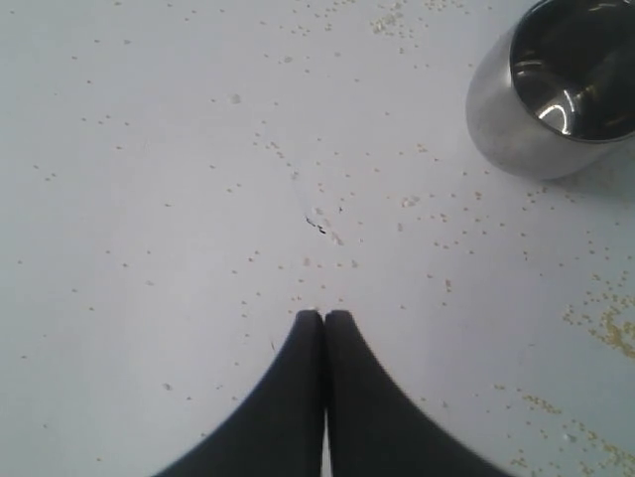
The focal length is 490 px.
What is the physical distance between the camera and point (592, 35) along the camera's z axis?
22.0 cm

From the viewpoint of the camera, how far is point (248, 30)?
292mm

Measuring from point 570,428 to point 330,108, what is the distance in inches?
8.34

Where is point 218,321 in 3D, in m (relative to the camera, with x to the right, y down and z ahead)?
(-0.053, 0.058, 0.268)

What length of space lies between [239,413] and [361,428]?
0.062 ft

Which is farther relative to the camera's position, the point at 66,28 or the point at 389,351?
the point at 66,28

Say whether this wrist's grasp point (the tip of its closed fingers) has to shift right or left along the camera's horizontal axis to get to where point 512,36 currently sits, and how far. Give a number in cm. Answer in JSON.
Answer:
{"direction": "right", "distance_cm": 7.9}

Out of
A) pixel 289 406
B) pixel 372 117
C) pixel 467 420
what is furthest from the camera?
pixel 372 117

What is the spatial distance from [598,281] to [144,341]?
0.25 m

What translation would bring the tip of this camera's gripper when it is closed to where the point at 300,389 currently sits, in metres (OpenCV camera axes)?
(-0.004, -0.003, -0.038)

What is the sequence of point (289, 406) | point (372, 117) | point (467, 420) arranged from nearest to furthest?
point (289, 406), point (467, 420), point (372, 117)

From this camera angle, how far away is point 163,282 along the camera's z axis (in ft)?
0.90

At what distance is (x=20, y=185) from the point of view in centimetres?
28.4

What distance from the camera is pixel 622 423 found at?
25.2 centimetres

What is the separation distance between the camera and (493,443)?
254mm

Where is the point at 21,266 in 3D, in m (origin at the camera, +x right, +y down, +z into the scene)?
(-0.166, 0.028, 0.278)

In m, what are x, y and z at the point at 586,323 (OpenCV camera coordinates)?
(0.142, 0.056, 0.259)

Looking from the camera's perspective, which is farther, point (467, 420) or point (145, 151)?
point (145, 151)

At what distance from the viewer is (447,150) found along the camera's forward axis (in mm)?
276

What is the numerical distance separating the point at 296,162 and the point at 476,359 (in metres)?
0.14

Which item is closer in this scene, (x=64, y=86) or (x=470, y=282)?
(x=470, y=282)

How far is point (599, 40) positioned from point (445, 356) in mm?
168

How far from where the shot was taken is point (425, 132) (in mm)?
278

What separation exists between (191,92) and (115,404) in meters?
0.18

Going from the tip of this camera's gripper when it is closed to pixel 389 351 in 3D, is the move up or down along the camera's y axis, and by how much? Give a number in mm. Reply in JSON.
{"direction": "down", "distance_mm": 40}

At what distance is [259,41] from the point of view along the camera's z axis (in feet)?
0.95

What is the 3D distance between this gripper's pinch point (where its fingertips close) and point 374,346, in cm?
15.1
